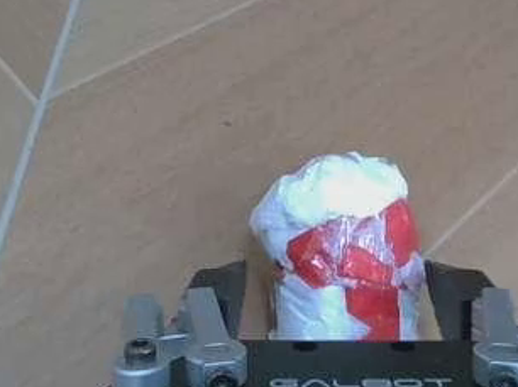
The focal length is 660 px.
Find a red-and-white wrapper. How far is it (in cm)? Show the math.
Position in the image: (334, 220)
Edges: (278, 265), (417, 237)
Apparent size = sqrt((417 - 278)^2 + (265 - 237)^2) = 142 px
True size: about 4.6 cm
Distance = focal length * true size / apparent size = 660 * 4.6 / 142 = 21.4 cm
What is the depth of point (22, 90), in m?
0.26
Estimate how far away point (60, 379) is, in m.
0.20
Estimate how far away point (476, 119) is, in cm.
31.6
